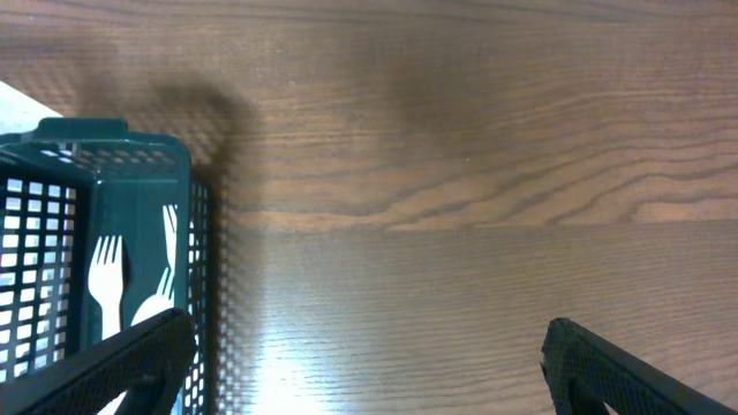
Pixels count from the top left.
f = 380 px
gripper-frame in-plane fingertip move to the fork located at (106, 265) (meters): left: 0.21, down: 0.10
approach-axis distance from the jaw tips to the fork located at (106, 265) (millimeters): 180
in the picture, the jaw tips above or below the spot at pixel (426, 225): below
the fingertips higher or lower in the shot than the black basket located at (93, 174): lower
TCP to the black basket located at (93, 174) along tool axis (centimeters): 21
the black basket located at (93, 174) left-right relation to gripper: left
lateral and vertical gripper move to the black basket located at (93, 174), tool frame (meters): left: 0.22, down: 0.03
